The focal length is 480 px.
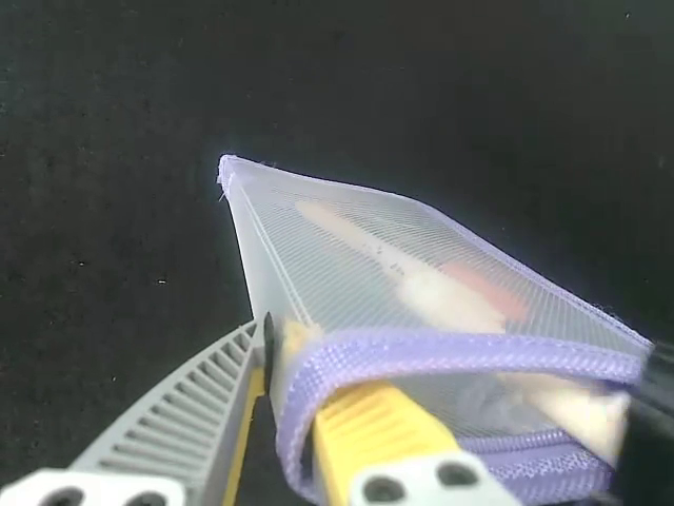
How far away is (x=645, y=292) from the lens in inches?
12.70

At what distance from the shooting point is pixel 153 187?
0.947 ft

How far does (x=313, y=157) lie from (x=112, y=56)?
0.137 metres

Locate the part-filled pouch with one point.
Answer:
(400, 274)

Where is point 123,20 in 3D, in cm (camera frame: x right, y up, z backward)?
(-12.4, 13.9, -29.6)

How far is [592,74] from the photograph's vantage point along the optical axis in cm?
33.3

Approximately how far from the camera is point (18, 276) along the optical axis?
0.897ft

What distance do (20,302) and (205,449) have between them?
0.240 meters

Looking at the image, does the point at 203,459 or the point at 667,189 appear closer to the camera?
the point at 203,459

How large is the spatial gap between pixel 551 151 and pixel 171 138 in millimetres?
249

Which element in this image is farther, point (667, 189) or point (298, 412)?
point (667, 189)

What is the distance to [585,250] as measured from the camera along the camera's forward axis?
0.320 metres

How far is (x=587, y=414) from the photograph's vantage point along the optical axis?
0.122m

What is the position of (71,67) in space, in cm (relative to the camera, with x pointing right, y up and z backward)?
(-15.3, 10.7, -28.9)

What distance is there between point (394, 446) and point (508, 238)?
0.256m

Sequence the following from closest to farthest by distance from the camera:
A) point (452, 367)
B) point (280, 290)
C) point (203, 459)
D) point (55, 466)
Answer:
point (203, 459) → point (452, 367) → point (280, 290) → point (55, 466)

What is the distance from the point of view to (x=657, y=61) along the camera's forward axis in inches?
13.42

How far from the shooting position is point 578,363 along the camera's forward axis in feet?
0.382
